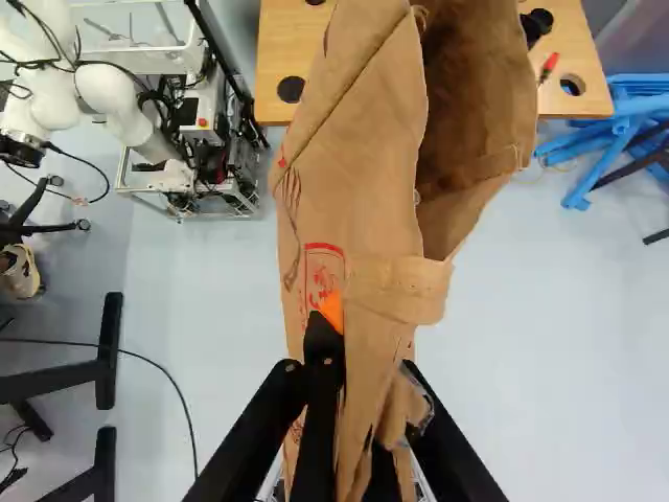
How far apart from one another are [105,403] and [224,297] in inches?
30.52

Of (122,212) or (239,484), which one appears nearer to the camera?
(239,484)

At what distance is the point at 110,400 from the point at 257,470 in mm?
1729

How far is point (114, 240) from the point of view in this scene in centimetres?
141.6

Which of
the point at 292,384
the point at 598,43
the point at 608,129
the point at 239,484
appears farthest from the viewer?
the point at 608,129

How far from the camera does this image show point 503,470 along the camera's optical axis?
114.3cm

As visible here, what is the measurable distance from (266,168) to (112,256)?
1004mm

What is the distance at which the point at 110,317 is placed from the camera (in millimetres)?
1307

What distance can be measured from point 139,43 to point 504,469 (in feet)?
7.73

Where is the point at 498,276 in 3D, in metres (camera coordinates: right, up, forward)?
(0.817, -0.072, 1.305)

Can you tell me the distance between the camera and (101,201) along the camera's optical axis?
145.3cm

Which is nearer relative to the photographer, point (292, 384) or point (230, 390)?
point (292, 384)

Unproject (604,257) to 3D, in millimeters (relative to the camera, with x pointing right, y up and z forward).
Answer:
(1404, 29, 1300)

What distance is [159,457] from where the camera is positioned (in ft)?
3.96

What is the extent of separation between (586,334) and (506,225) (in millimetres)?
670

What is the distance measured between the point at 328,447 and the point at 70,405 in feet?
6.45

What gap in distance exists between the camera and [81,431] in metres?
1.24

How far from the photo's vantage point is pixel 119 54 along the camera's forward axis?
0.75 m

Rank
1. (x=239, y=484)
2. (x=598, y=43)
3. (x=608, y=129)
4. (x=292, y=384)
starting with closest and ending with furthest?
(x=239, y=484)
(x=292, y=384)
(x=598, y=43)
(x=608, y=129)

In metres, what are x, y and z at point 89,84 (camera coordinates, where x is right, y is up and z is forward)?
(-0.651, 0.461, 0.613)

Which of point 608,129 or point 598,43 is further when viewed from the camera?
point 608,129

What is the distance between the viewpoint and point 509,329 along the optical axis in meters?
1.26

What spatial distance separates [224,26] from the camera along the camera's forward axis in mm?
1033
